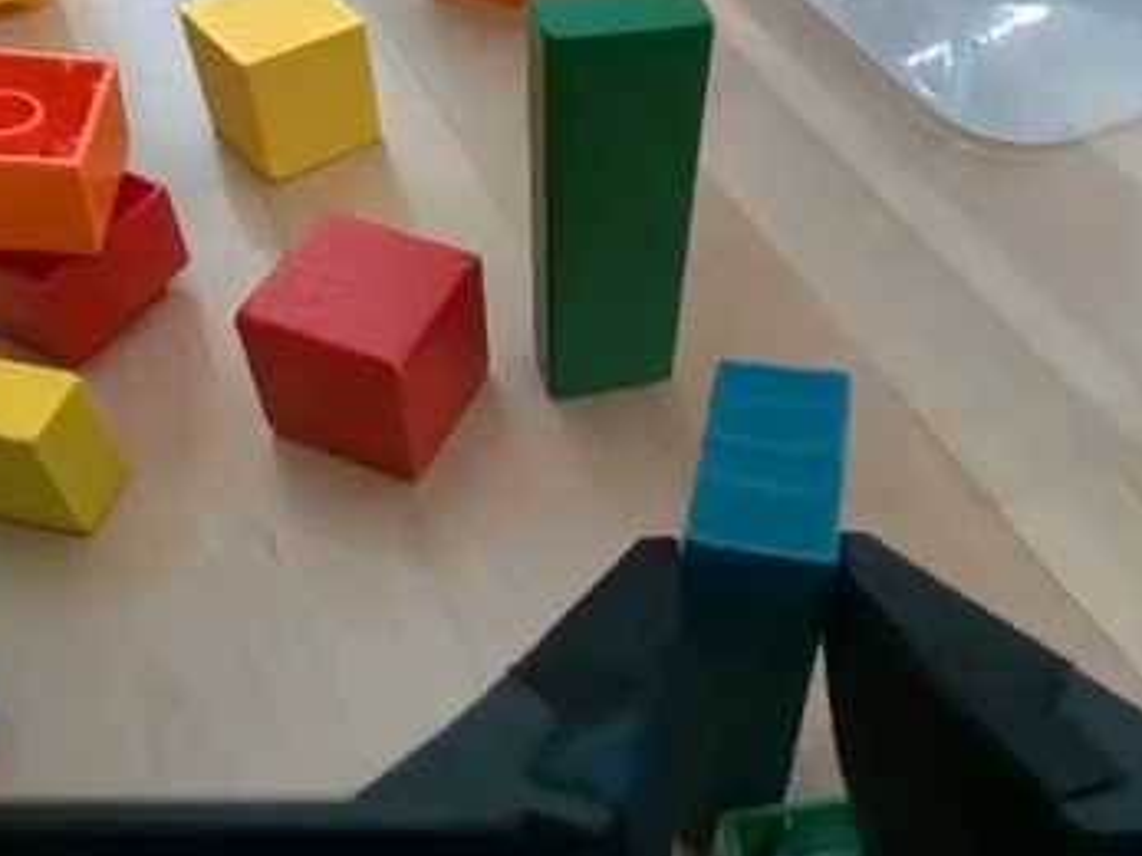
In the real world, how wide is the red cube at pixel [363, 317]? 1.7 inches
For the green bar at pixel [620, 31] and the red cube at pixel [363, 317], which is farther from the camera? The red cube
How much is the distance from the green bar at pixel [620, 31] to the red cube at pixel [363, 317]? 2.4 inches
